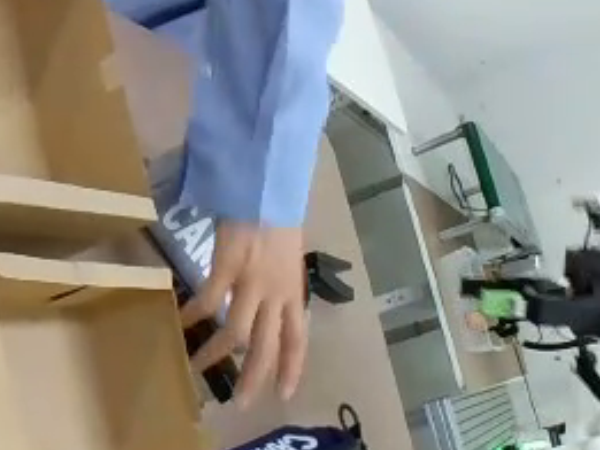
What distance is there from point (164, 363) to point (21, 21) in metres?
0.306

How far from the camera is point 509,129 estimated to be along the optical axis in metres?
3.660

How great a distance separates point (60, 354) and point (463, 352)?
61.30 inches

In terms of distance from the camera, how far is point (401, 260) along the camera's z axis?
2379 millimetres

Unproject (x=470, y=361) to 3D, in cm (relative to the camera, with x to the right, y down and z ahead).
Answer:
(42.3, 33.4, 202.0)

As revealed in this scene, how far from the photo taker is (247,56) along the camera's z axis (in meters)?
0.582

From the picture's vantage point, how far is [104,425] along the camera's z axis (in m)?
0.587

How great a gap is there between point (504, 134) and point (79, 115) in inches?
127.96

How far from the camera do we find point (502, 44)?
3569 mm

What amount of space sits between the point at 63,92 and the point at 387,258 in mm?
1882

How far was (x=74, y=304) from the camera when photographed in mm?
573

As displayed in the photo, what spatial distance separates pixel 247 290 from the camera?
1.982 ft

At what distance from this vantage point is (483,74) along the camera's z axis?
3751 mm

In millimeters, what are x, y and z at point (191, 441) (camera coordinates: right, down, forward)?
(-76, 149, 561)

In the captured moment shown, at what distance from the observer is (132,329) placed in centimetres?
59.3

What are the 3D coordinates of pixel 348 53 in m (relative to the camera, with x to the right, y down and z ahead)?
(0.095, -0.345, 1.650)

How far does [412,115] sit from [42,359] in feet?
5.906
